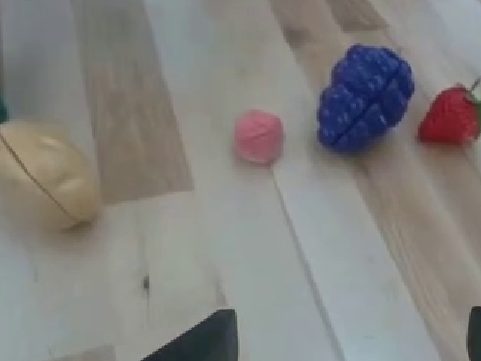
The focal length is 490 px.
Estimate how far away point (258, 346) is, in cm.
21.8
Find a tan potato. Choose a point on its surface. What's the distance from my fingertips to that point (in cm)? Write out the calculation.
Where the fingertips would meet: at (354, 326), depth ~ 10.9 cm
Tan potato: at (36, 167), depth ~ 20.7 cm
Forward = object depth - fingertip depth = 20.7 - 10.9 = 9.8 cm
Right of the fingertips ~ -12.7 cm
Down from the fingertips ~ -5.1 cm
Distance = sqrt(forward**2 + right**2 + down**2) = sqrt(9.8**2 + (-12.7)**2 + (-5.1)**2) = 16.8 cm
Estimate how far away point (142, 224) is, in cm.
24.3
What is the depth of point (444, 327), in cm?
23.5
